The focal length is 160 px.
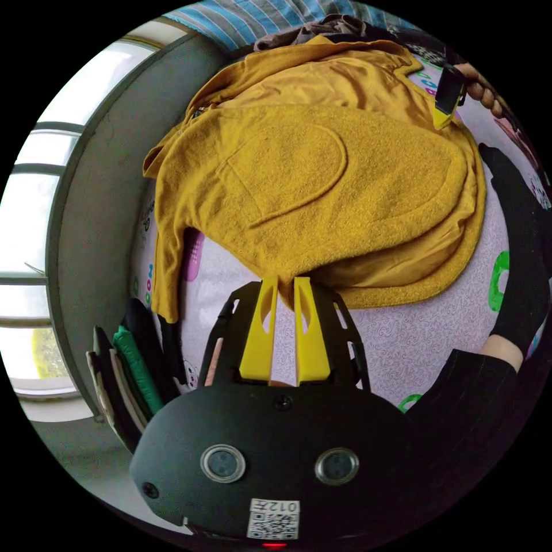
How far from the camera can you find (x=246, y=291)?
0.106 metres

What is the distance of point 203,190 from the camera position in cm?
25.4

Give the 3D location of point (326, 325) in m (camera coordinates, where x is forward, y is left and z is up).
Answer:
(0.084, -0.027, -0.024)

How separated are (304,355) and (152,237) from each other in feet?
2.125

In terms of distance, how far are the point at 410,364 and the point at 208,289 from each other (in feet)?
1.128

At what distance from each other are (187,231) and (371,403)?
0.406 metres

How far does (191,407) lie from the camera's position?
0.043m

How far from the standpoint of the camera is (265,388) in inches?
2.01

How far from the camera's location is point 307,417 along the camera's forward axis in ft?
0.140

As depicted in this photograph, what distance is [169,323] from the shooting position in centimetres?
36.4

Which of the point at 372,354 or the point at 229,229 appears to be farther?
the point at 229,229

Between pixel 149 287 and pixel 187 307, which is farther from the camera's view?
pixel 149 287

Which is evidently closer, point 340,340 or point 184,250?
point 340,340

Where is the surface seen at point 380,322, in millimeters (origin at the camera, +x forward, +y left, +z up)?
(163, -120, -48)

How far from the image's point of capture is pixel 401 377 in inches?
5.66

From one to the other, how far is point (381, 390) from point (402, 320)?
0.320 ft

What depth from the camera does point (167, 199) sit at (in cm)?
30.5

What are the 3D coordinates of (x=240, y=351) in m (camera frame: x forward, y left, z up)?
(0.071, 0.018, -0.033)

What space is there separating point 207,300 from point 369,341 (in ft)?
0.929

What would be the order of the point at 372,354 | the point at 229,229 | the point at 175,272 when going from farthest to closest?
1. the point at 175,272
2. the point at 229,229
3. the point at 372,354

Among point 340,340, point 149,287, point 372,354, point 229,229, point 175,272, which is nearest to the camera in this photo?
point 340,340

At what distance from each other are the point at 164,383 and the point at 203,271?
0.434 metres

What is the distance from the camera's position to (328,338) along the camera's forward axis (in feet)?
0.253
